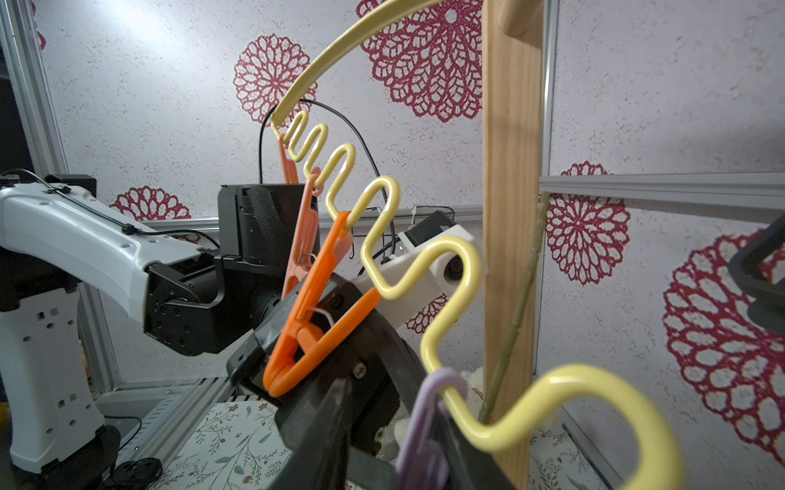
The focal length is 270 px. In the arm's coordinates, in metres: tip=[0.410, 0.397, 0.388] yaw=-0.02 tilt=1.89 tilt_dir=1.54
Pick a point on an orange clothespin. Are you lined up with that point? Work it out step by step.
Orange clothespin: at (284, 373)
Going straight down, the gripper lands at: (392, 480)
Gap right in the picture ≈ -0.045 m
Gap up in the picture ≈ 0.021 m
Picture right, in the arm's axes = (cos(yaw), sin(yaw)) = (cos(-0.02), sin(-0.02)) = (1.000, -0.020)
Picture up, in the arm's axes = (-sin(yaw), cos(yaw)) = (0.020, 1.000)
Move = gap right * picture right + gap up * picture up = -0.045 * (1.000, -0.020) + 0.021 * (0.020, 1.000) = (-0.045, 0.022) m
Target = tip + move = (0.410, 0.397) + (-0.045, 0.022) = (0.365, 0.419) m
Length of the move = sqrt((-0.045)^2 + 0.022^2) = 0.050 m
Lined up (within 0.02 m)? 0.050 >= 0.02, so no
